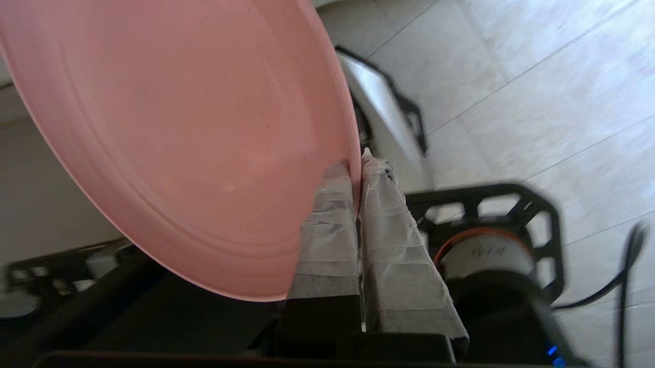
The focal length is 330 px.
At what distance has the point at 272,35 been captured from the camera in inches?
5.53

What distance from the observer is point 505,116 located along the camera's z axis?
1034 mm

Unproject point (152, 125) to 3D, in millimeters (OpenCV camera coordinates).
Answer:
(-104, -36, 192)

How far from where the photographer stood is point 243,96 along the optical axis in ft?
0.559

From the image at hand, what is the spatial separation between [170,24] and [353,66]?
752 millimetres

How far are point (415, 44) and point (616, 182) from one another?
80.0 cm

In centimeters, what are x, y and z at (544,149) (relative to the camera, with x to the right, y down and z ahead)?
(69.9, -12.0, 105.3)

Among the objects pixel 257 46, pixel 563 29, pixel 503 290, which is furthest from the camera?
pixel 563 29

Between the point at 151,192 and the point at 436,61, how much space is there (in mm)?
987

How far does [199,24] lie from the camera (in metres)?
0.154

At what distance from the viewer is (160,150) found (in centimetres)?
19.7

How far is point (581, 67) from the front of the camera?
3.029ft

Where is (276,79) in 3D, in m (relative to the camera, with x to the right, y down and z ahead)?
(-0.025, -0.051, 0.156)

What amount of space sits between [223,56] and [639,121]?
125.3cm

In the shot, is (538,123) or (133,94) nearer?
(133,94)

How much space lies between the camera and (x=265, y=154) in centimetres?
18.4

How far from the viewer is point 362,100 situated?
87.9 cm

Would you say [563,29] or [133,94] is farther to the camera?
[563,29]

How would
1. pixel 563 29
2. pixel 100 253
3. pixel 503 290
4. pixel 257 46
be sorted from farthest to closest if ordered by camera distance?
pixel 563 29
pixel 100 253
pixel 503 290
pixel 257 46

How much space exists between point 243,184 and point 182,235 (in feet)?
0.183

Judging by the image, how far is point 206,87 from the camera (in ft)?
0.575

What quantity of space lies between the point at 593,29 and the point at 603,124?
11.15 inches

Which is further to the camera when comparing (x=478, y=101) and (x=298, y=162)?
(x=478, y=101)
